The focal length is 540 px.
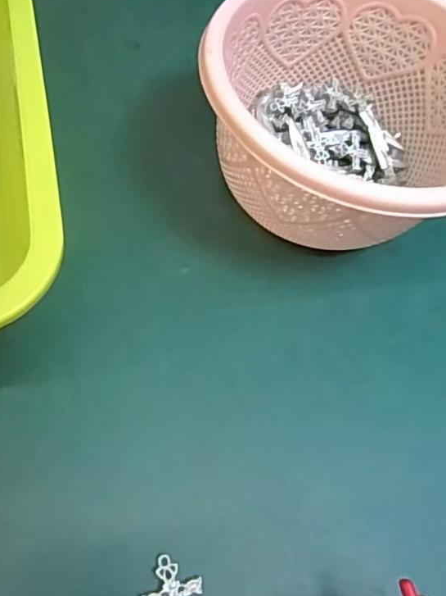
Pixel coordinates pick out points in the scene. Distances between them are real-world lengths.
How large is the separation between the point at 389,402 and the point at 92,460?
0.461 ft

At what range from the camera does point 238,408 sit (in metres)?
0.262

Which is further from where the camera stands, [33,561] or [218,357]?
[218,357]

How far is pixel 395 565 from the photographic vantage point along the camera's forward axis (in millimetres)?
250

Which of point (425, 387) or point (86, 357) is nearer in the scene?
point (86, 357)

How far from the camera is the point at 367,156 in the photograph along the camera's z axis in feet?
1.036

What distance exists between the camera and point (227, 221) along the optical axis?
299mm

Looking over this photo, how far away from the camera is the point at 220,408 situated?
10.25 inches

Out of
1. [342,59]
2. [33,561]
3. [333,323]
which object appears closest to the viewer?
[33,561]

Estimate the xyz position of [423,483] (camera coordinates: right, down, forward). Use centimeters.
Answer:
(8.4, 7.8, 26.8)

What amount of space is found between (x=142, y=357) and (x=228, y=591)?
98 mm

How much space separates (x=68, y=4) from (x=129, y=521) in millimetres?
333

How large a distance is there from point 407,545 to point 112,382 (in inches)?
5.46

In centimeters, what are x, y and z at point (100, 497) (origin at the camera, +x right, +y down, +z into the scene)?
(-5.3, 8.1, 23.5)

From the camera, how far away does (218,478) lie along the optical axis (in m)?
0.249

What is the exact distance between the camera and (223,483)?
0.816 feet

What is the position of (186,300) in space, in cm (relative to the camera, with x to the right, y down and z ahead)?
(-2.0, 0.0, 27.9)

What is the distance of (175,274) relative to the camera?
284 millimetres

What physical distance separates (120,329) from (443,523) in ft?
0.525

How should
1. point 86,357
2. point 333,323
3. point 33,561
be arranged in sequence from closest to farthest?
point 33,561, point 86,357, point 333,323

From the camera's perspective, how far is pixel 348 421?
0.891ft

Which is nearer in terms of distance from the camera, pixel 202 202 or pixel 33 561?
pixel 33 561

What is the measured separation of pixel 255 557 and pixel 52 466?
90 mm
